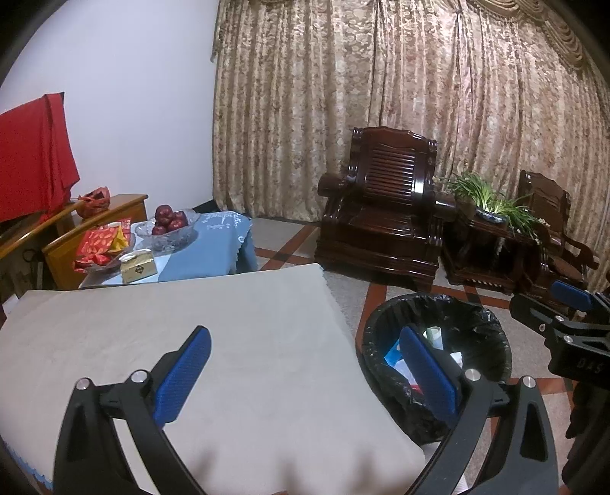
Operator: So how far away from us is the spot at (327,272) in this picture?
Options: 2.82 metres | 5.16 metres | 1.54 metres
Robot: 1.54 metres
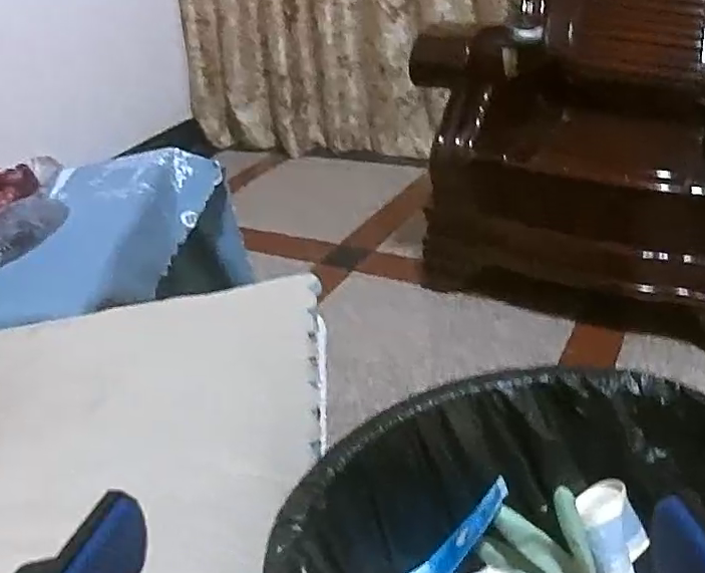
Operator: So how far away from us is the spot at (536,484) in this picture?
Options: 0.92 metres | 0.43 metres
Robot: 0.43 metres
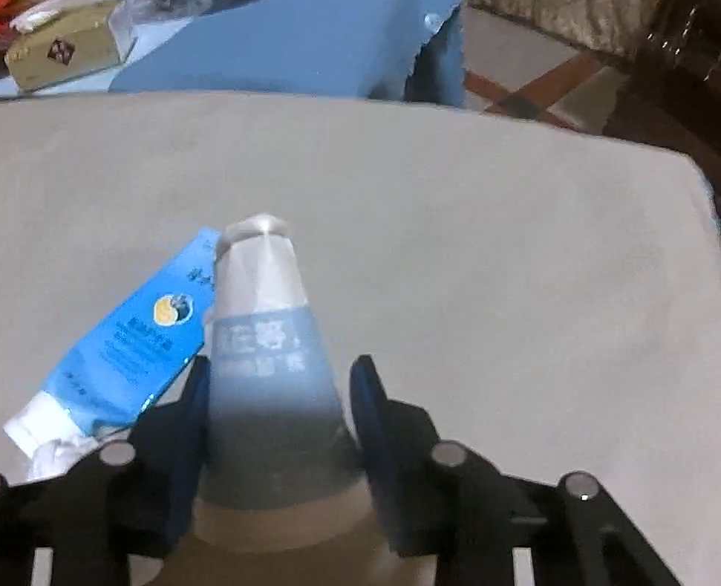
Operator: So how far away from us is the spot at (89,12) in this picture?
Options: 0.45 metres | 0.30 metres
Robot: 0.30 metres
